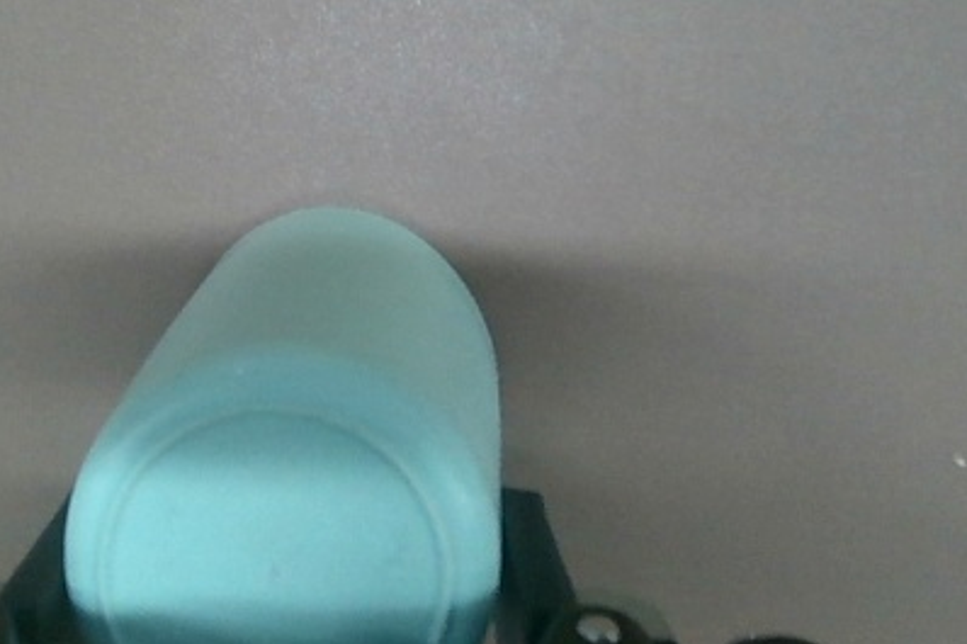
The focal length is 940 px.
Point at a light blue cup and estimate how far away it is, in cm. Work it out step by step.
Location: (285, 513)
Opposite edges: (133, 379), (487, 615)
Span in pixels = √((487 − 133)² + (615 − 379)²) = 425 px
Real span ≈ 5.6 cm
Distance from the camera = focal length × real span ÷ span in pixels = 940 × 5.6 ÷ 425 = 12.4 cm
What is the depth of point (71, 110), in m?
0.20
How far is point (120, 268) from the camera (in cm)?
20.3
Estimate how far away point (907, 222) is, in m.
0.19
